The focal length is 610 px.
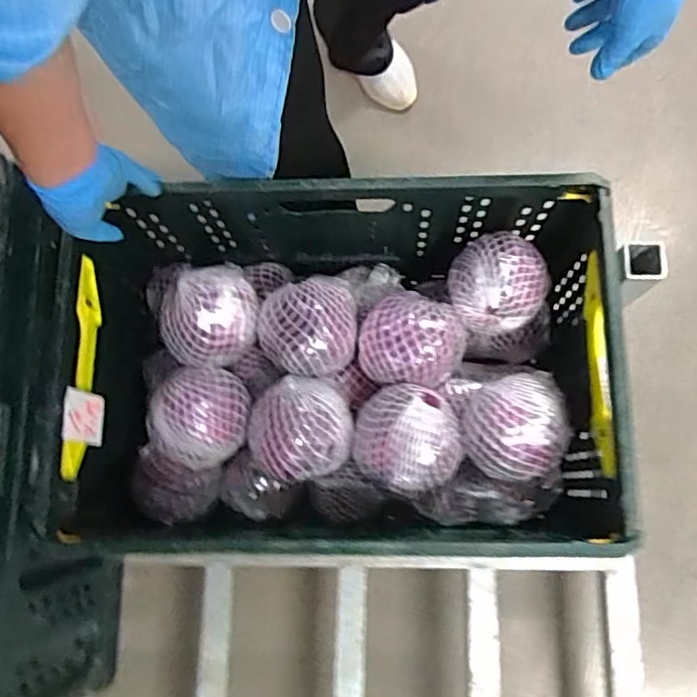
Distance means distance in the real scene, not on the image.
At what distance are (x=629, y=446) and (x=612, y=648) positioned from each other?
402mm

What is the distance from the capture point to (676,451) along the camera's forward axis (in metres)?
1.039

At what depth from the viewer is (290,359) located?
0.750 m

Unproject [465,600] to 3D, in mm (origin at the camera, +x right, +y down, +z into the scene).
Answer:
(170, 365, 877)

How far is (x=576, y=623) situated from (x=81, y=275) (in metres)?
0.872

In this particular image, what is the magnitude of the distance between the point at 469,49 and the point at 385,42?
206 millimetres

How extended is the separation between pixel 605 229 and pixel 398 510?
1.558 ft

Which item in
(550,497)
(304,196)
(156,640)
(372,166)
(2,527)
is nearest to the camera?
(2,527)

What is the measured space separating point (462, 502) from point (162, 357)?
464 millimetres

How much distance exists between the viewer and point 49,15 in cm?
34.0

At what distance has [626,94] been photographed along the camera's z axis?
3.854 ft

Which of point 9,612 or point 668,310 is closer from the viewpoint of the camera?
point 9,612

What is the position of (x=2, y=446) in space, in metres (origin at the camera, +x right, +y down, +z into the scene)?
(-0.345, 0.099, 0.620)

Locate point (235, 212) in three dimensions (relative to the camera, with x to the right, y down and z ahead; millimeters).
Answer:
(-135, -163, 745)

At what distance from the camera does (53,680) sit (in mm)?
733

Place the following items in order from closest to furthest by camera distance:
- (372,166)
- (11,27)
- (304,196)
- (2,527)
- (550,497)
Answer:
(11,27) → (2,527) → (304,196) → (550,497) → (372,166)

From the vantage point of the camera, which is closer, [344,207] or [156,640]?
[344,207]

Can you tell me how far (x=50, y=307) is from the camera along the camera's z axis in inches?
27.08

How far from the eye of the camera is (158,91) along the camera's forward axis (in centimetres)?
59.8

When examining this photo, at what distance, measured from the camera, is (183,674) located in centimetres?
101.2

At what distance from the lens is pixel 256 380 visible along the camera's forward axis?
82.1 centimetres

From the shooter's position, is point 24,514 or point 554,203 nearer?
point 24,514

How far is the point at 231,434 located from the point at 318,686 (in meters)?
0.503
